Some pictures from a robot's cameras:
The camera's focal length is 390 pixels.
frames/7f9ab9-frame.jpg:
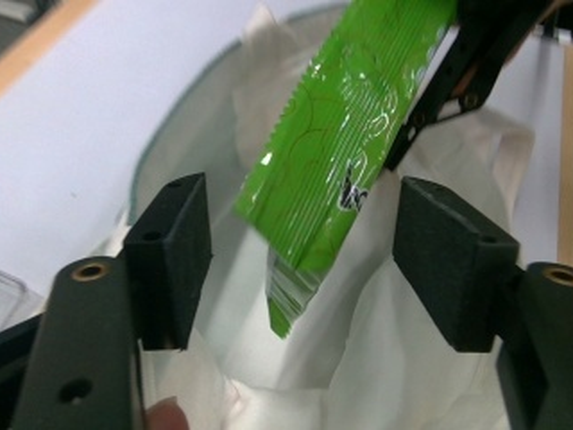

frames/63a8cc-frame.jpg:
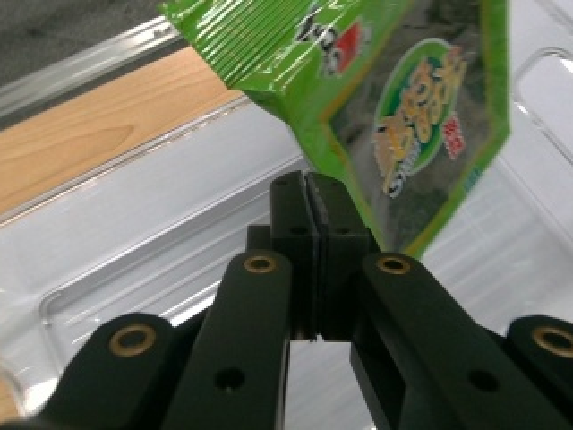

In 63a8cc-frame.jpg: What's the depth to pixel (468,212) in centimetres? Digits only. 21.1
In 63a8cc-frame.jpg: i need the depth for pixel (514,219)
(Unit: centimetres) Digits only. 21.1
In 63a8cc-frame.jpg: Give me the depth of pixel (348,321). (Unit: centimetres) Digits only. 8.8
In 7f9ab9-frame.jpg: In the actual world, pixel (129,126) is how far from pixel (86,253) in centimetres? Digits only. 12.5
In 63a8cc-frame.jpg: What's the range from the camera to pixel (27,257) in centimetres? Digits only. 19.5
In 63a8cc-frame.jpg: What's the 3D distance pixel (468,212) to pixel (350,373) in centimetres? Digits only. 10.6
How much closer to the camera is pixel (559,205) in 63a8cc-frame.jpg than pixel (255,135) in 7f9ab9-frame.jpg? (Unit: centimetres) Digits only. 8.3
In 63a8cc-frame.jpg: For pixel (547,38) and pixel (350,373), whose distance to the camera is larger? pixel (547,38)
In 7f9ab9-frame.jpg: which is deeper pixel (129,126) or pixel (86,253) pixel (129,126)
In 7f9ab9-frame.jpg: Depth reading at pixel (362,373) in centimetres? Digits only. 20.9
